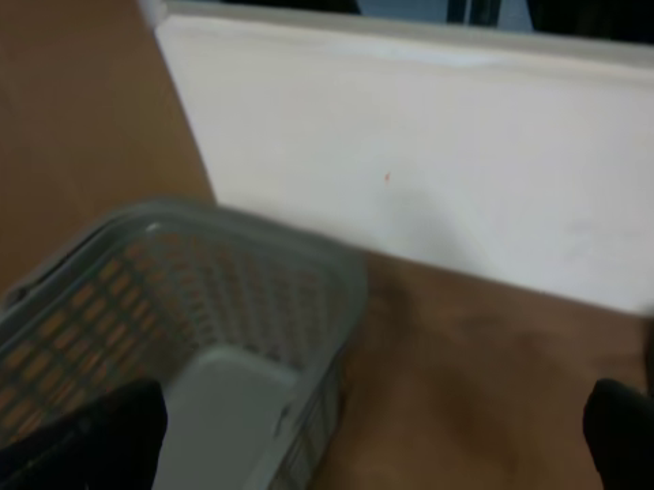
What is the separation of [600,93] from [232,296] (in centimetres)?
48.5

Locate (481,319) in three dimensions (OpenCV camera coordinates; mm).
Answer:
(243, 117, 675)

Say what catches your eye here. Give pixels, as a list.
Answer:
- grey mesh basket [206,313]

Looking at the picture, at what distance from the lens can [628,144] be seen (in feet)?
1.571

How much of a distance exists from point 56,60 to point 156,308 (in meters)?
0.311

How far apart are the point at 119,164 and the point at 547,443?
687 millimetres

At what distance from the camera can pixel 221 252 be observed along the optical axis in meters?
0.503

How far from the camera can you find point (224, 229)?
1.568 ft

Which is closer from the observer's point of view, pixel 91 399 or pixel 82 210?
pixel 91 399

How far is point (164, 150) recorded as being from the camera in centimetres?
72.0

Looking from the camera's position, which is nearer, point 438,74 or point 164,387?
point 438,74

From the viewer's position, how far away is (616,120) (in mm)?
468

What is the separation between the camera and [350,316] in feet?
1.206

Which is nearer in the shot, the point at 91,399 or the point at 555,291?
the point at 91,399

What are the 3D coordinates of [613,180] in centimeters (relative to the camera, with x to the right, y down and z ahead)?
(35.7, -8.1, 51.5)

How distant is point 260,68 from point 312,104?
0.281ft

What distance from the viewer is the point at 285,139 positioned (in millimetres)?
701

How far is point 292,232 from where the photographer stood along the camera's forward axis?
1.485 feet
